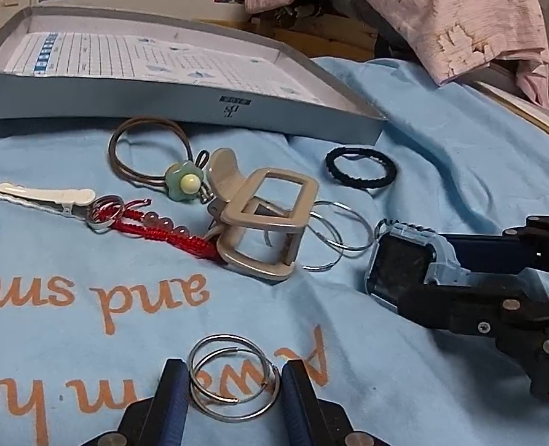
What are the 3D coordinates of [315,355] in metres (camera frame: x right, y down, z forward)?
(0.015, 0.045, 0.125)

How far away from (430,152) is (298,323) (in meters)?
0.239

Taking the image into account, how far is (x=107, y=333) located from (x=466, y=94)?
520 mm

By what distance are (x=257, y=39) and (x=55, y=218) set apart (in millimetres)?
416

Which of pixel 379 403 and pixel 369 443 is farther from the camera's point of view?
pixel 379 403

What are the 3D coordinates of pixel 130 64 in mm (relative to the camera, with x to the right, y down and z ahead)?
(-131, -154, 318)

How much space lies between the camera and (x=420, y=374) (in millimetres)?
121

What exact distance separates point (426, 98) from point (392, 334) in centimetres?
40.3

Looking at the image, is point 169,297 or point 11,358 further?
point 169,297

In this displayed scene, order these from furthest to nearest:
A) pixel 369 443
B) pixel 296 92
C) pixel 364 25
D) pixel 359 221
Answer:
pixel 364 25 → pixel 296 92 → pixel 359 221 → pixel 369 443

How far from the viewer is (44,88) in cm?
19.5

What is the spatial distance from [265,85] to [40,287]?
12.98 inches

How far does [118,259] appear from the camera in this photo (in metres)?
0.146

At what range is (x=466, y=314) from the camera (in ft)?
0.423

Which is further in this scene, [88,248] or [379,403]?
[88,248]

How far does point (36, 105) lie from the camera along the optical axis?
198mm

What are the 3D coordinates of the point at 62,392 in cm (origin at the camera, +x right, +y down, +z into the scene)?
(-5.9, 4.6, 8.6)

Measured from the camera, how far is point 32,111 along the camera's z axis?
19.8 cm

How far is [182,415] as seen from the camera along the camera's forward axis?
0.307 ft

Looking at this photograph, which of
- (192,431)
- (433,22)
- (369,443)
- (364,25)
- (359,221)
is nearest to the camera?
(369,443)

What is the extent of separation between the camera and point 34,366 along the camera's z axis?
0.089 metres

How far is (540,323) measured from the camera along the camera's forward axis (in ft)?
0.334

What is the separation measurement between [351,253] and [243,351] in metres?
0.091
